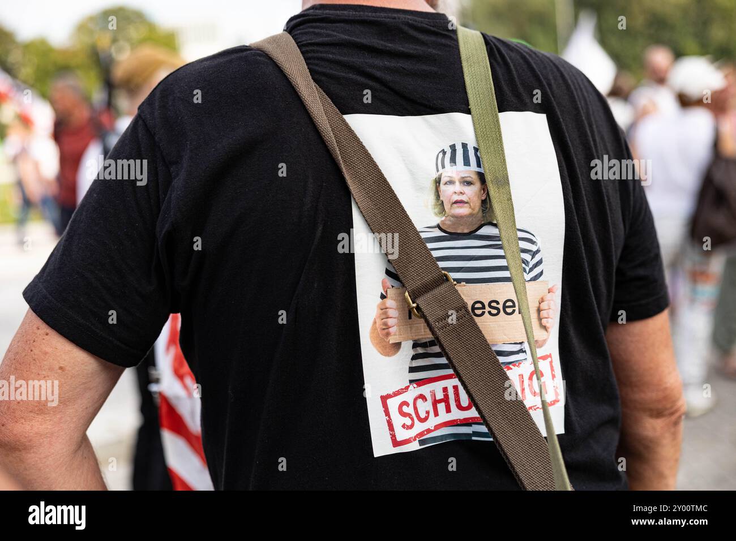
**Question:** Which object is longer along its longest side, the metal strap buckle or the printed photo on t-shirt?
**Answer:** the printed photo on t-shirt

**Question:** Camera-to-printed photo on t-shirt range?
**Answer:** about 102.6cm

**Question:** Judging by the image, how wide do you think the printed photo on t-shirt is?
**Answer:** about 17.8cm

